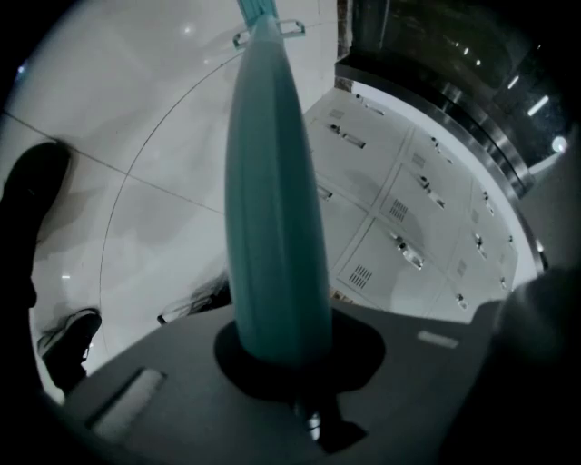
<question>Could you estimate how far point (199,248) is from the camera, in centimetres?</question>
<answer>50.1cm from the camera.</answer>
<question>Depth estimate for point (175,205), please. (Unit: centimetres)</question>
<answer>Somewhere near 31.5cm.</answer>
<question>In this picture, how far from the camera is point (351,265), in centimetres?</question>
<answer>The camera is 42.4cm from point (351,265).</answer>
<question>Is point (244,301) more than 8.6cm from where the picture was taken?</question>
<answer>no</answer>
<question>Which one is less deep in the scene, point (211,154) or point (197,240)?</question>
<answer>That's point (211,154).</answer>
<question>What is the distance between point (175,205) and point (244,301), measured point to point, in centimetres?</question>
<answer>About 41.0cm.</answer>
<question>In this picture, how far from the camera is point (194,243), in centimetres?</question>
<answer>46.5cm, roughly.</answer>
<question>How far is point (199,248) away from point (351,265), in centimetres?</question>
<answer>approx 58.6cm</answer>
